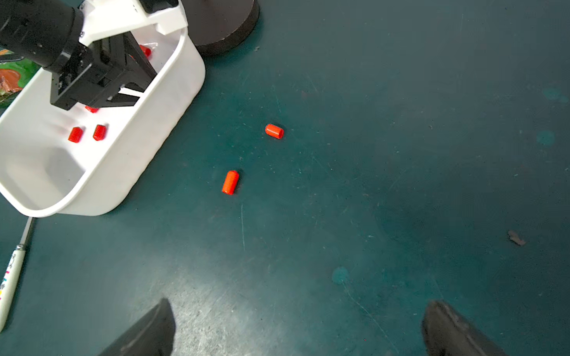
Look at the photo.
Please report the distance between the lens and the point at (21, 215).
Maybe 35.1cm.
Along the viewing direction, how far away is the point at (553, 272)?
Somewhere near 20.6cm.
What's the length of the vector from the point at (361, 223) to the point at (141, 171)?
~26.3cm
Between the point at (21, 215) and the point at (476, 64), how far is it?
Approximately 57.8cm.
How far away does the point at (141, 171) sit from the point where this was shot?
Looks like 32.2cm.
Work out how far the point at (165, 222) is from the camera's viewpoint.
That's 29.9cm.
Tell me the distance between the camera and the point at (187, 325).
Approximately 25.9cm.
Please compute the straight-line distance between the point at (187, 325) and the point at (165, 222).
I get 10.3cm.
